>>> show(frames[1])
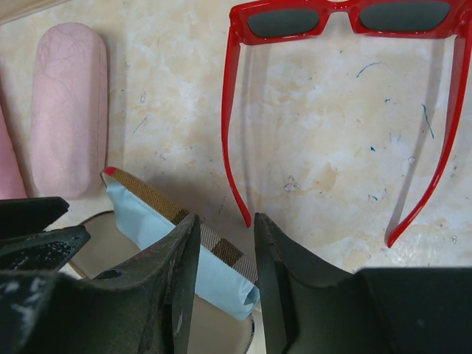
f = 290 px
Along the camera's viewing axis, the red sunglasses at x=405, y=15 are 180 millimetres out.
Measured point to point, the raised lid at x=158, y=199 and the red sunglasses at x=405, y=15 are 197 millimetres apart.
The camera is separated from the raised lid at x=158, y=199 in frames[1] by 194 millimetres.
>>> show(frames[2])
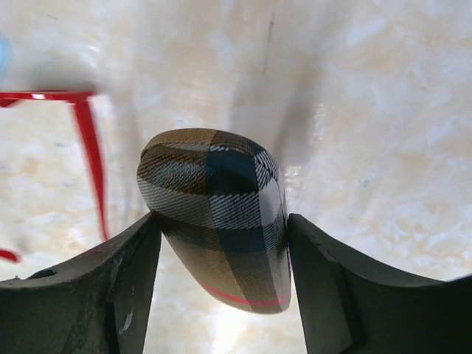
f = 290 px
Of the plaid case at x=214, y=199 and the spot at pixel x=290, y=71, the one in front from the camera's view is the plaid case at x=214, y=199.
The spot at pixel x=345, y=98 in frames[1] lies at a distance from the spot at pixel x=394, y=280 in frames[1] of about 199 millimetres.
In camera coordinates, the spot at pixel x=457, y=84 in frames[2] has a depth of 178 millimetres.
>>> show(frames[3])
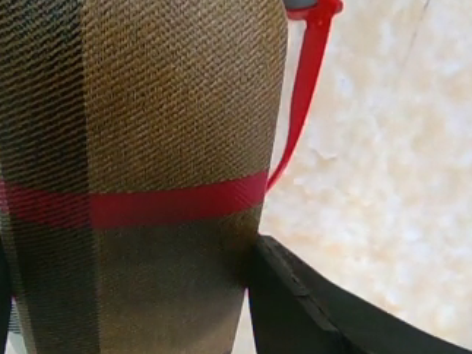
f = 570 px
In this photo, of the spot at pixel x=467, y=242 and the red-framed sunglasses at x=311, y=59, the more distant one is the spot at pixel x=467, y=242.
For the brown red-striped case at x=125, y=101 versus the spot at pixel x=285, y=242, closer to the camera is the brown red-striped case at x=125, y=101.
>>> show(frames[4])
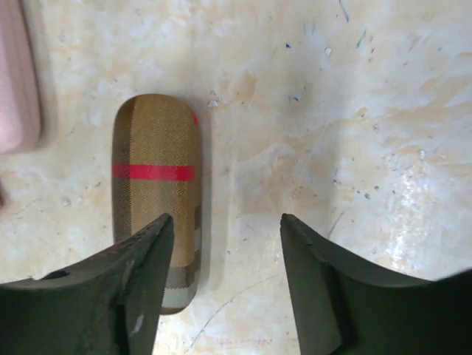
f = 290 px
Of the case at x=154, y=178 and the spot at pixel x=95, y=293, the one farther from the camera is the case at x=154, y=178.
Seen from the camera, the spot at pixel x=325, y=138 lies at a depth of 186 millimetres.
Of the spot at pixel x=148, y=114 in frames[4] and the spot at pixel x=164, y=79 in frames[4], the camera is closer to the spot at pixel x=148, y=114 in frames[4].
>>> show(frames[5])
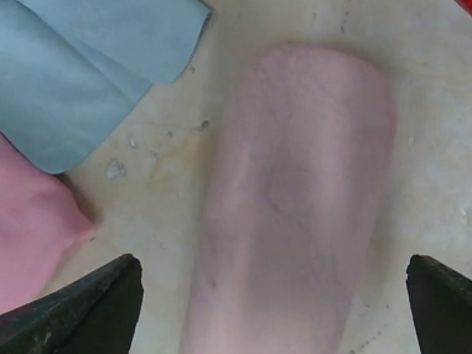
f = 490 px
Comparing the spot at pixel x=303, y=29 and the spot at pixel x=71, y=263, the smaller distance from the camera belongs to the spot at pixel x=303, y=29.
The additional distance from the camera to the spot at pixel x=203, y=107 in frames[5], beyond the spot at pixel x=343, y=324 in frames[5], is 28 millimetres.
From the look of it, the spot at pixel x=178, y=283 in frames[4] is 199 millimetres from the camera.
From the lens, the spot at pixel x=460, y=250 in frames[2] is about 220 millimetres away.
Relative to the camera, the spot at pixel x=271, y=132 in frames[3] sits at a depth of 122 millimetres.
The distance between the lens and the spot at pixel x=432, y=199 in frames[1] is 189 millimetres.
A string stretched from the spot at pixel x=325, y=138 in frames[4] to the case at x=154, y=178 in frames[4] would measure 113 millimetres.
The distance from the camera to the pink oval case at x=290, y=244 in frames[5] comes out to 164 millimetres.
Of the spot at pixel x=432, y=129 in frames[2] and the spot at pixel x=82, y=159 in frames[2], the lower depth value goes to the spot at pixel x=432, y=129 in frames[2].
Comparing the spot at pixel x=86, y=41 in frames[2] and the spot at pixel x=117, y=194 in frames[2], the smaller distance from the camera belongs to the spot at pixel x=86, y=41 in frames[2].
